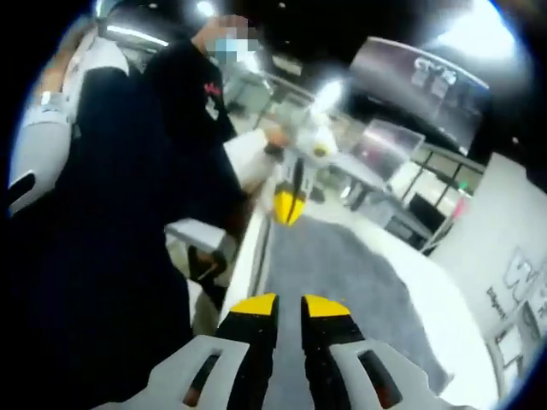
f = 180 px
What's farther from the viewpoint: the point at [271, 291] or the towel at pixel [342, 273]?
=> the towel at pixel [342, 273]
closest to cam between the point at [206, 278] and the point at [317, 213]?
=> the point at [206, 278]
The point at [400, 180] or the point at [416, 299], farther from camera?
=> the point at [400, 180]
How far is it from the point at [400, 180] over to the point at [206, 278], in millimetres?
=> approx. 5016 millimetres
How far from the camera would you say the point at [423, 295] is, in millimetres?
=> approx. 364 millimetres
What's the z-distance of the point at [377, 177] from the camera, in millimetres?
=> approx. 566 millimetres
